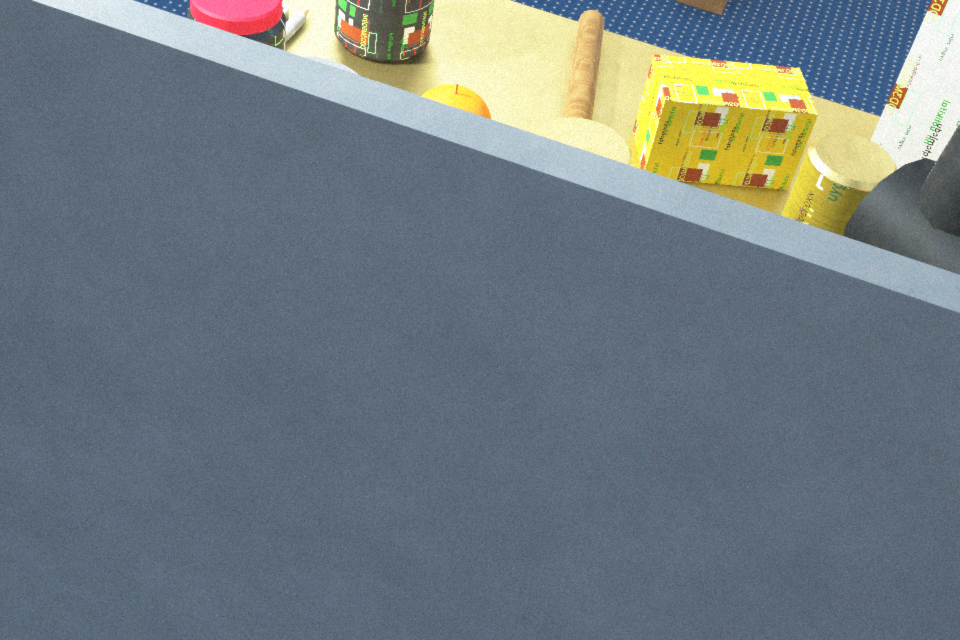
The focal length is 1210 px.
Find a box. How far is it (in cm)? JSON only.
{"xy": [723, 122], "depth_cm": 98.7}
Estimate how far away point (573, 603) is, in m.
0.575
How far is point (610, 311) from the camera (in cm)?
44.9
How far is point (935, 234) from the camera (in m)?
0.671
